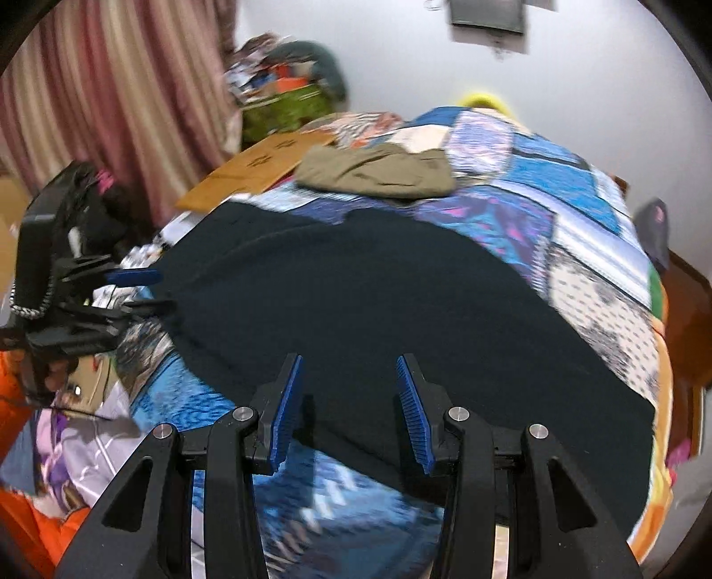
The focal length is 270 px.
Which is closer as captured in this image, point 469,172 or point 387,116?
point 469,172

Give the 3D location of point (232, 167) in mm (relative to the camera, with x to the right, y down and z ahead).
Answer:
(-388, -429, 791)

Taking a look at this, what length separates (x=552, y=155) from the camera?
0.490 m

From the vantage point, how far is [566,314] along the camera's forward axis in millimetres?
246

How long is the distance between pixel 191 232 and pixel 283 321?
27.7 centimetres

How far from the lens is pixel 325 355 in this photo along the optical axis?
17.1cm

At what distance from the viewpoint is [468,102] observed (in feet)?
3.740

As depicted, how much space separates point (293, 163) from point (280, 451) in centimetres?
79.1

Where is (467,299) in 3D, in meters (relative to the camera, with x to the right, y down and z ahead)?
(0.086, 0.002, 0.186)

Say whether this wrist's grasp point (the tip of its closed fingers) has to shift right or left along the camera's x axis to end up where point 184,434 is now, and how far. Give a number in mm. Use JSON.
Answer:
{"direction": "left", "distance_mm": 53}

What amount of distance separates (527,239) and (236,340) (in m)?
0.364

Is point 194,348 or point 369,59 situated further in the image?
point 369,59

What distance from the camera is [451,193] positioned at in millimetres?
398

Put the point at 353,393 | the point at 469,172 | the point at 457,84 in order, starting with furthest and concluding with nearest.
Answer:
the point at 457,84, the point at 469,172, the point at 353,393

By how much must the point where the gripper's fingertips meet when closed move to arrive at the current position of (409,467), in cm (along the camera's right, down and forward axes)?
(2.9, 4.9, -1.3)

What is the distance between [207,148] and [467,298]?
1.795 metres

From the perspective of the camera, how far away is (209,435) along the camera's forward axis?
6.6 cm

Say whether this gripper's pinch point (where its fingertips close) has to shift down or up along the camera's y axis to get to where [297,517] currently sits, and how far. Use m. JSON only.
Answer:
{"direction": "down", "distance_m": 0.073}

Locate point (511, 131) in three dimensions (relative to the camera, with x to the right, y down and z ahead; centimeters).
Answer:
(46.3, -46.6, 57.6)

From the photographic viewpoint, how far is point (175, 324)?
0.228 metres

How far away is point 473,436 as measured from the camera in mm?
64

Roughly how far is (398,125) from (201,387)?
1105 mm

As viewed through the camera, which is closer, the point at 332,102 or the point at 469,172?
the point at 469,172

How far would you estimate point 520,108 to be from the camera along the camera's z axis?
996 mm

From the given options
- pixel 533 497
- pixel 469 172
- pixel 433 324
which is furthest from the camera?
pixel 469 172

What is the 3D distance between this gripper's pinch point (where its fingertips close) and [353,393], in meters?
0.028

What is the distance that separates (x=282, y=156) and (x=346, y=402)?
82.4 cm
